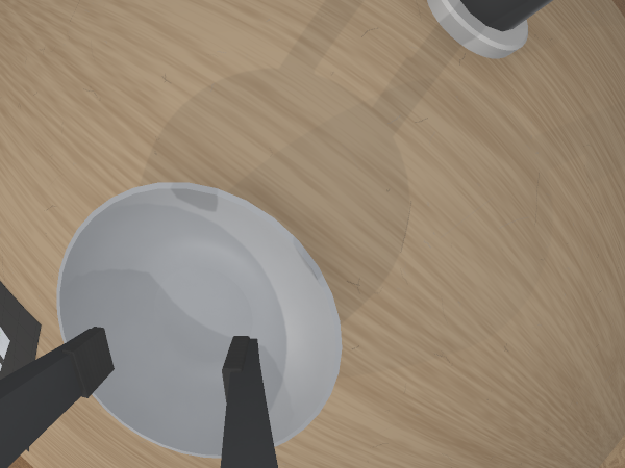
the bowl @ column 190, row 309 depth from viewpoint (centimetres):
17.9
nearest pick (pixel column 71, row 270, pixel column 357, row 71):
pixel column 71, row 270
sensor-to-pixel column 292, row 373 distance (centimetres):
17.0
pixel column 70, row 169 depth from viewpoint (centimetres):
16.7
pixel column 376, row 344 distance from viewpoint (centimetres):
19.5
estimated depth of pixel column 5, row 56 (centimetres):
14.4
line length the bowl @ column 190, row 309 to pixel column 357, row 71 (centimetres):
19.1
depth of pixel column 370, row 5 (centimetres):
16.9
